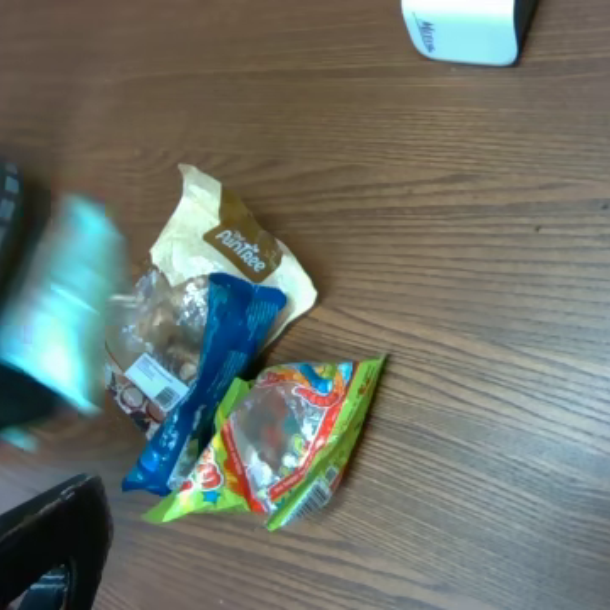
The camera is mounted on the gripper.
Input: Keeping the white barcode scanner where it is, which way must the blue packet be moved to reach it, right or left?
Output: right
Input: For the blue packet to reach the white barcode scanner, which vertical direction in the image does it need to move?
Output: up
